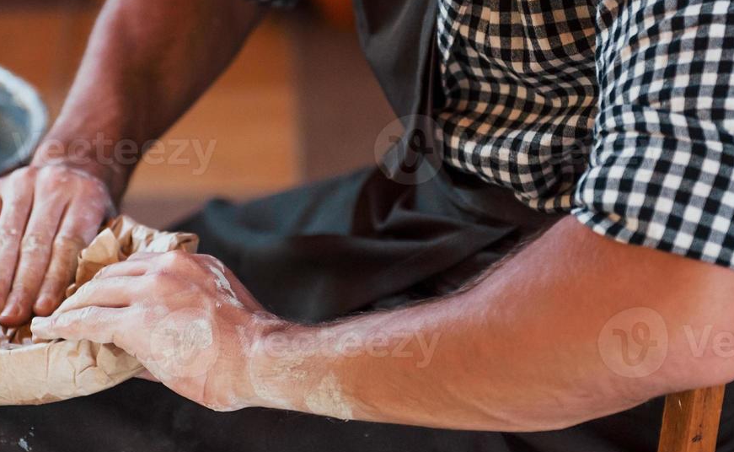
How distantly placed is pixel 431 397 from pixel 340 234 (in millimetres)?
290

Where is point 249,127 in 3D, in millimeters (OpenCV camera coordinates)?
(-231, -194, 2511)

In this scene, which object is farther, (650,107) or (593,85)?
(593,85)

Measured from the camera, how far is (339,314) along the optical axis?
992 millimetres

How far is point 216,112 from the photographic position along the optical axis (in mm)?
2566

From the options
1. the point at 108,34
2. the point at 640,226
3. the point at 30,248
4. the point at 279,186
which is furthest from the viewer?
the point at 279,186

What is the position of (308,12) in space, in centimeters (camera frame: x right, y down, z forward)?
(-14, -50, 298)

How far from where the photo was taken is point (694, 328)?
695mm

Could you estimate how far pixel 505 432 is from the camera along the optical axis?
84 cm

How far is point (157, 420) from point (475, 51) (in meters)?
0.34

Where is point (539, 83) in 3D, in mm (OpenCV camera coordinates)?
(122, -100, 907)

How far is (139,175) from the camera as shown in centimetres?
234

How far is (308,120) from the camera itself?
253 cm

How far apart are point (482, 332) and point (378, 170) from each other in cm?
38

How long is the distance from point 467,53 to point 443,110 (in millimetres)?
64

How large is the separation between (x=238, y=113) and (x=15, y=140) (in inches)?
53.2

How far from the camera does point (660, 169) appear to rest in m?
0.68

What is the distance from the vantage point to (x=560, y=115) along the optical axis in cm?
91

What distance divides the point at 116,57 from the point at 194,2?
0.09 meters

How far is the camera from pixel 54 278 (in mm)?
955

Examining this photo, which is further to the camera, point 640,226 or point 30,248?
point 30,248

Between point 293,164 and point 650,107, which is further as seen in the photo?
point 293,164

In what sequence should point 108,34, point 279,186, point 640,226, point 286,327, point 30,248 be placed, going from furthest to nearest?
point 279,186 → point 108,34 → point 30,248 → point 286,327 → point 640,226
